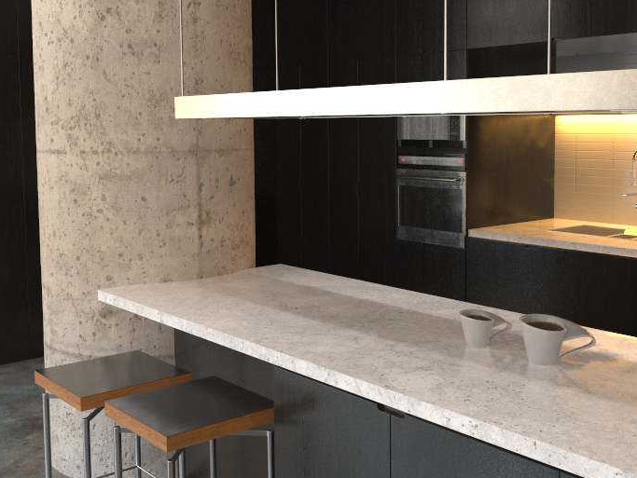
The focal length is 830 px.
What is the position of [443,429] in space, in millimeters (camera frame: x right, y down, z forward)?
(318, 482, 2118)

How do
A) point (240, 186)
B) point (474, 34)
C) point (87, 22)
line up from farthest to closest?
1. point (474, 34)
2. point (240, 186)
3. point (87, 22)

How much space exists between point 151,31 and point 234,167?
29.6 inches

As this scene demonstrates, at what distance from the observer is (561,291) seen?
505 cm

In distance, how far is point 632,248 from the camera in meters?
4.71

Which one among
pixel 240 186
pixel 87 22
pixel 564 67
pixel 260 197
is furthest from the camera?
pixel 260 197

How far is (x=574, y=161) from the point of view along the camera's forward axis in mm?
6045

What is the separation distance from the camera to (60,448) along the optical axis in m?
4.10

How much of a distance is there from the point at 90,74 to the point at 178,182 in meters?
0.62

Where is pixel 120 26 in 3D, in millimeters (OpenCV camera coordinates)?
(-881, -948, 3672)

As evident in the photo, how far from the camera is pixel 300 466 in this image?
2621mm

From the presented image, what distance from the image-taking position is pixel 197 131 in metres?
3.84

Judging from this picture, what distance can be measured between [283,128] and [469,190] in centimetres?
211

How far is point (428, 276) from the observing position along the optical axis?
19.5 ft

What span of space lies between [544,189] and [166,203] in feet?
11.0

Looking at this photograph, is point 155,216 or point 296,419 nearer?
point 296,419

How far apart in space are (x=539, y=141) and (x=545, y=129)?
0.11m

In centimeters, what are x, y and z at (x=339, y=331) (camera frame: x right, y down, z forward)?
(7, 32, 291)

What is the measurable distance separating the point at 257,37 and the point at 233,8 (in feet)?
10.3

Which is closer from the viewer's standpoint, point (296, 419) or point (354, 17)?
point (296, 419)

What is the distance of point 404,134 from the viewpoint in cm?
600

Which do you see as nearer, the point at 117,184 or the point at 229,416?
the point at 229,416

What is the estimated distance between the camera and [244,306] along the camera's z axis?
3336mm
